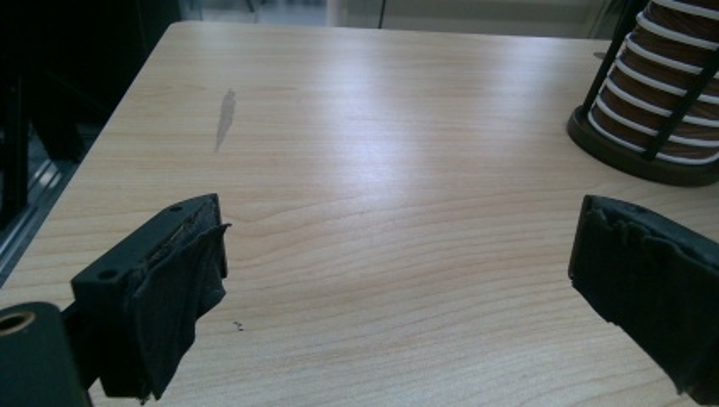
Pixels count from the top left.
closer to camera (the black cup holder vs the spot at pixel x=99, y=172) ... The spot at pixel x=99, y=172
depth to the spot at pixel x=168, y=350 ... 6.8cm
